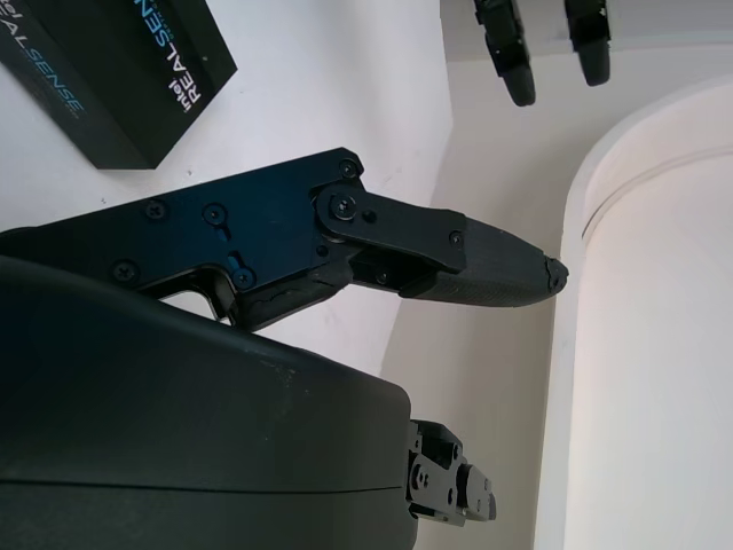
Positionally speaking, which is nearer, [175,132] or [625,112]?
[175,132]

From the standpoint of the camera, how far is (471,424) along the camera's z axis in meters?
0.73

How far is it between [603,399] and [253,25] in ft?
2.33

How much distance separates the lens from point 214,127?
1.019 ft

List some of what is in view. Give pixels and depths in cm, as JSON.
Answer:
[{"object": "box", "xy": [116, 80], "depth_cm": 19.8}]

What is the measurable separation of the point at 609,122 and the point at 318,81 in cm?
85.3

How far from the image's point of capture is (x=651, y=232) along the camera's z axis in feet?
2.84

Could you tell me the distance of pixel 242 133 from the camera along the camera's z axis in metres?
0.34

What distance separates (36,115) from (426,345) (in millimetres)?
692

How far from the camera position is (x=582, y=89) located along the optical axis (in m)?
1.09

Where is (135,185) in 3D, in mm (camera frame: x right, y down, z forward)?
(-140, -53, 261)

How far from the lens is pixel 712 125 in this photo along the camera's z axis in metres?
0.89

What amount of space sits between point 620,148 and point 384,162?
519 millimetres

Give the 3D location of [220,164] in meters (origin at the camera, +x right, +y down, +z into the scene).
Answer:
(-0.111, -0.080, 0.320)

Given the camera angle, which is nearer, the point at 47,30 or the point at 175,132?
the point at 47,30

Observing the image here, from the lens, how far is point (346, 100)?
480 mm

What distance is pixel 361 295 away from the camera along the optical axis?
57.6 centimetres

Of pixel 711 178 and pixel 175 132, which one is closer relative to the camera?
pixel 175 132
